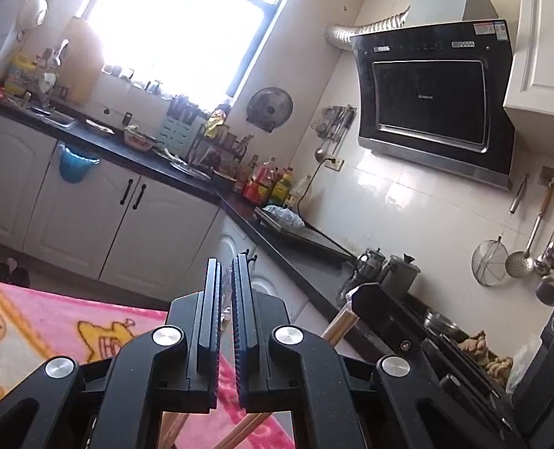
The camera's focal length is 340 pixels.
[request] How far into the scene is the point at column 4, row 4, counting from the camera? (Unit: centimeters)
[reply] 100.1
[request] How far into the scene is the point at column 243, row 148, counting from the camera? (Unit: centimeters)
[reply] 208.9
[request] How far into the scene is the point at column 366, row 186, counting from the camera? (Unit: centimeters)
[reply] 171.4
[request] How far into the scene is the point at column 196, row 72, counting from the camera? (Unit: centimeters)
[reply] 197.1
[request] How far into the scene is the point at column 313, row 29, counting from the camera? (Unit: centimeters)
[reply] 211.7
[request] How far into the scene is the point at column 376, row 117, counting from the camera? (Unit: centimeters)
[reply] 161.0
